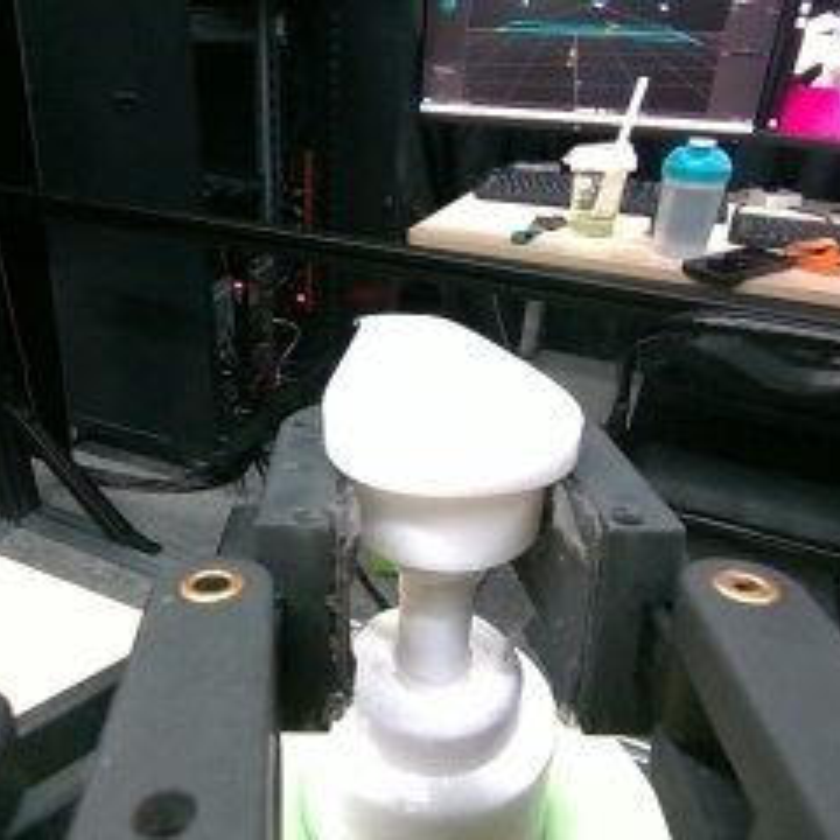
(1) What does the bottle at (694, 166) measure lengthwise?
(A) 16 cm (B) 59 cm (C) 31 cm (D) 8 cm
Solution: A
(2) Please work out how wide the bottle at (694, 166) is.
(A) 8 cm (B) 11 cm (C) 5 cm (D) 16 cm
Solution: A
(3) Please compare the bottle at (694, 166) and the white pump at (453, 428) and say which is nearer to the camera.
(A) the bottle (B) the white pump
Solution: B
(4) Roughly how far is the bottle at (694, 166) from the white pump at (453, 428) in the actual scene?
(A) 176 cm (B) 108 cm (C) 66 cm
Solution: B
